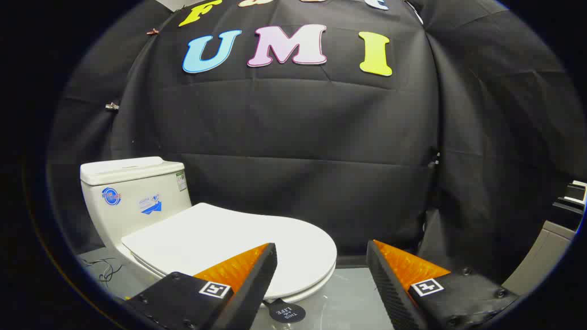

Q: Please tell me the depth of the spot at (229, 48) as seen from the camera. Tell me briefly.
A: 28.7 in from the camera.
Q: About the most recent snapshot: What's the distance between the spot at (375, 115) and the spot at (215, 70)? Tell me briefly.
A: I get 31.1 in.
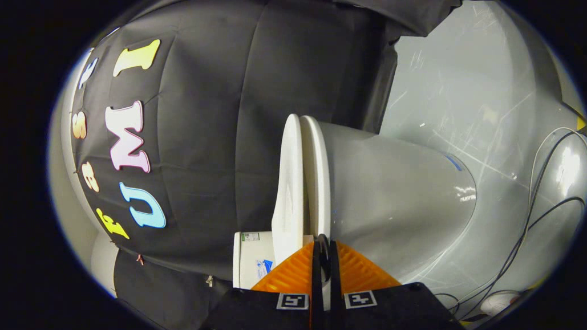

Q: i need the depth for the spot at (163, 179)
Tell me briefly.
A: Estimated at 28.2 in.
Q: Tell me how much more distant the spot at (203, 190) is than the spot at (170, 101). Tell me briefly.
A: Around 7.3 in deeper.
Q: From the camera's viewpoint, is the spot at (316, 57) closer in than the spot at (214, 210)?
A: yes
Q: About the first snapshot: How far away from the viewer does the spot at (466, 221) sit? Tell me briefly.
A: Roughly 18.7 in from the viewpoint.
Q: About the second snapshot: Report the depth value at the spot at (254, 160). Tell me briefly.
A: 28.8 in.
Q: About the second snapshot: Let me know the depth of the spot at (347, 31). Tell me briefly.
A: The depth is 20.6 in.
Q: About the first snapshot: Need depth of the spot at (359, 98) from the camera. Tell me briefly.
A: About 28.1 in.
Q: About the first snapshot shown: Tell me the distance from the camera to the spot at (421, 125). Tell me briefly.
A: About 27.3 in.
